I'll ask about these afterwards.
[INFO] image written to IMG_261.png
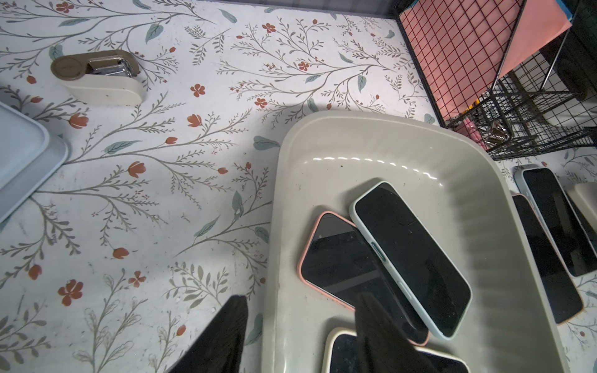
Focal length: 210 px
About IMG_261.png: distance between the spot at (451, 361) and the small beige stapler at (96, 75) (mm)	430
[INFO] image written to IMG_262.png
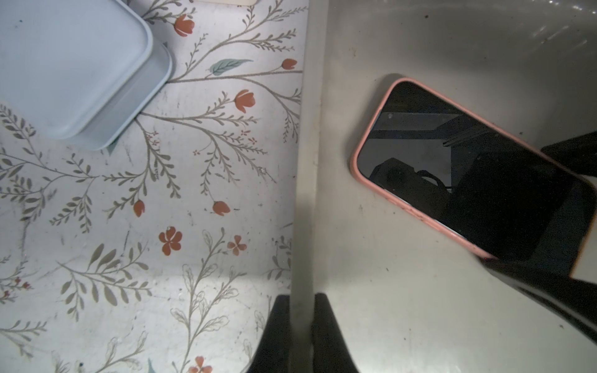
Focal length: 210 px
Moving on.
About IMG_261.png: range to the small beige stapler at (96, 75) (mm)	201
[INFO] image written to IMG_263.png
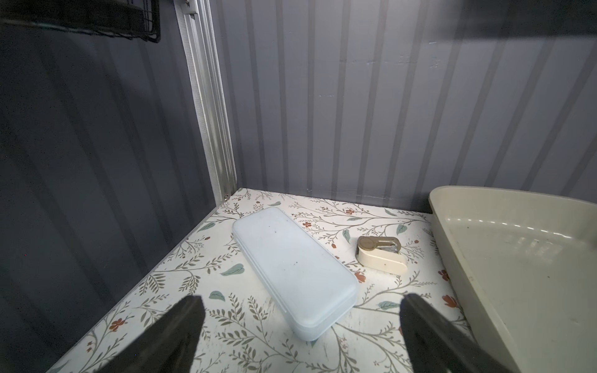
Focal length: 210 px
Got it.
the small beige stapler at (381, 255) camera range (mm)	286
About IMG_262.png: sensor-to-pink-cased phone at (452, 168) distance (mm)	133
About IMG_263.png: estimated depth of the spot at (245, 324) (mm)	235
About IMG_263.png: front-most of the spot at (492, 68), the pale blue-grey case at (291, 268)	pale blue-grey case at (291, 268)
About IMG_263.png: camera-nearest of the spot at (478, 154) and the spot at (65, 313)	spot at (65, 313)
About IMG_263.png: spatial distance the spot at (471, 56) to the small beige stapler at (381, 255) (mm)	317
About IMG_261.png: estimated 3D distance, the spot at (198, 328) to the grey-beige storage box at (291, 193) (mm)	142
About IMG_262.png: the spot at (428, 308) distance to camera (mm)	128
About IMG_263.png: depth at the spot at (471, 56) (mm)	322
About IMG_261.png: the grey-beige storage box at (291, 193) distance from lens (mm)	232
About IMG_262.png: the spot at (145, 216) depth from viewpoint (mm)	145
